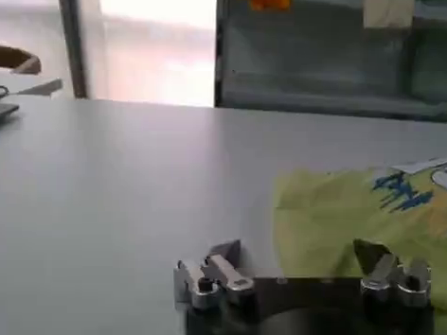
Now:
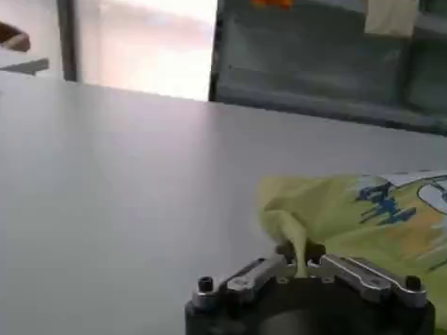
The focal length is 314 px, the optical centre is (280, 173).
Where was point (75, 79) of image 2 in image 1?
[85, 95]
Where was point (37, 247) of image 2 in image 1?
[73, 250]
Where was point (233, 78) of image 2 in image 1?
[237, 82]
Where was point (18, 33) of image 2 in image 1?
[29, 57]
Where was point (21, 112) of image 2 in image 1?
[42, 130]
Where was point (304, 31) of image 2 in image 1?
[303, 31]
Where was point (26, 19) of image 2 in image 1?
[35, 42]
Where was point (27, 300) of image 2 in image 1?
[72, 296]
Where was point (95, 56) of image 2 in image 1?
[101, 72]
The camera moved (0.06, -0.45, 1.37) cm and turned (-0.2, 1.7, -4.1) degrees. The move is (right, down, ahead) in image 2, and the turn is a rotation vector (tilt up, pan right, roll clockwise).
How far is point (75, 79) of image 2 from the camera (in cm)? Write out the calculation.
Match in image 1: (85, 95)
Lens distortion: small
Corrected for the turn = (85, 95) rotated by (0.2, -1.7, 4.1) degrees = (78, 78)
Parallax in x = 78 - 75 = 3 px, too small to triangulate
Depth by eye: about 154.5 cm
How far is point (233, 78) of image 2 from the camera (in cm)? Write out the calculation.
Match in image 1: (237, 82)
Lens distortion: small
Corrected for the turn = (237, 82) rotated by (0.2, -1.7, 4.1) degrees = (234, 77)
Parallax in x = 234 - 233 = 1 px, too small to triangulate
Depth by eye: about 120.4 cm
